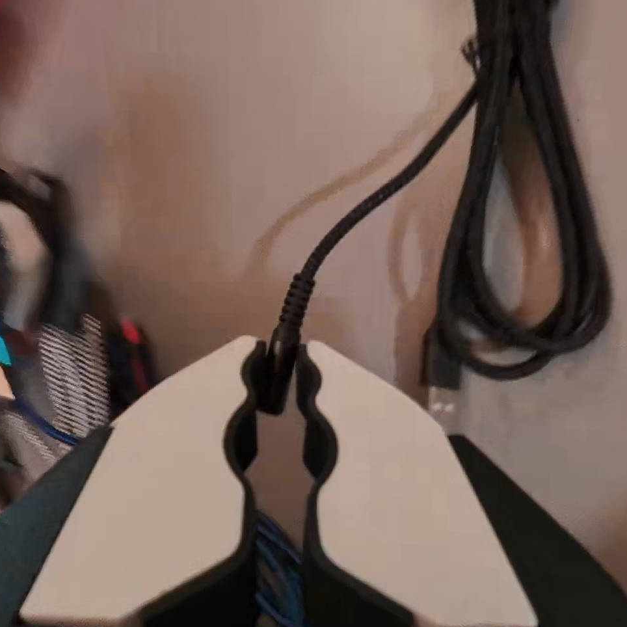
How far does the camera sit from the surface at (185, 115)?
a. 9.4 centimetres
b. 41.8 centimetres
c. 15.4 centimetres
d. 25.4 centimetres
d
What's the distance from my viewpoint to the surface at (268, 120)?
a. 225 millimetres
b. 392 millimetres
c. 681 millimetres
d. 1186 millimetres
a
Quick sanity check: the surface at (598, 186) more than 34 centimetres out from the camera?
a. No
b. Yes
a
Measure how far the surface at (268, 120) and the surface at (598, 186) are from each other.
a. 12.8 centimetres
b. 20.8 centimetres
a
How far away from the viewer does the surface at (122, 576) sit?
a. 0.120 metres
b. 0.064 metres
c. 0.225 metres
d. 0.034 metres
b
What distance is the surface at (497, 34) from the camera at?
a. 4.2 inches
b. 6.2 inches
b
